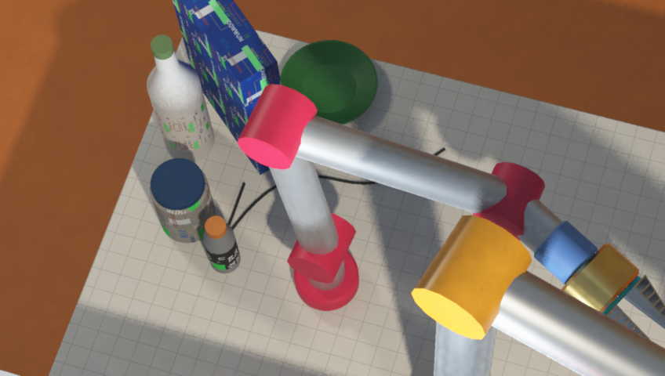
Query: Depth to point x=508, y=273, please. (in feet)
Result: Roughly 6.0 ft
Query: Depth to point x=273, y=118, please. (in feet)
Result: Roughly 6.9 ft
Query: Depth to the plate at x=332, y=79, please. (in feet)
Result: Roughly 8.9 ft
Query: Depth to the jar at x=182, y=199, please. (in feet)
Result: Roughly 8.2 ft
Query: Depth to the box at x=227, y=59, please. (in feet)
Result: Roughly 7.8 ft
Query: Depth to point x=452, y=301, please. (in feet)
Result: Roughly 5.9 ft
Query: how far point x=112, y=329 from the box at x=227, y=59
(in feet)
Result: Roughly 1.5 ft
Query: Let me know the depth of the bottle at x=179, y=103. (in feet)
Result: Roughly 8.2 ft
